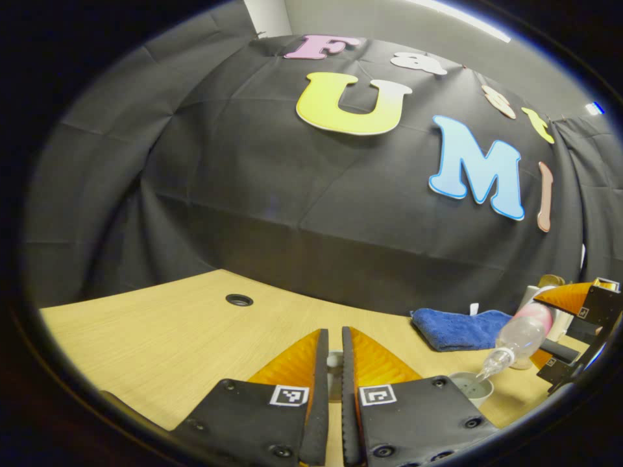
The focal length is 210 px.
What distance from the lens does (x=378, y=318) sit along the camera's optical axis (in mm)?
447

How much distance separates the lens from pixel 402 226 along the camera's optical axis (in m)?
0.48

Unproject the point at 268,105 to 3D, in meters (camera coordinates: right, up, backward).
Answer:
(-0.144, 0.452, -0.522)

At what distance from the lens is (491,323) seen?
343 millimetres

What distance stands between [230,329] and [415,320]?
1.313 feet

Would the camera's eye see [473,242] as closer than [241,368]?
No

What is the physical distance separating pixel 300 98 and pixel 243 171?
1.068ft

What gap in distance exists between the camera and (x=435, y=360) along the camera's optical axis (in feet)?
0.80

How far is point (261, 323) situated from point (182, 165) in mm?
545

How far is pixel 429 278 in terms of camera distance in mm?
469

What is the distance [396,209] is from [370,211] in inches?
2.63

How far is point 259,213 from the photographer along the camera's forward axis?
524 mm

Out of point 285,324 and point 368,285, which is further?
point 368,285

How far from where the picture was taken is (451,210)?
18.28 inches

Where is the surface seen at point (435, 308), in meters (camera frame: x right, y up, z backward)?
(0.341, -0.238, -0.466)

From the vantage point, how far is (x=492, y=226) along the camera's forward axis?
0.44 meters

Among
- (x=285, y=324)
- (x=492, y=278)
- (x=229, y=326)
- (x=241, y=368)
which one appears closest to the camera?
(x=241, y=368)

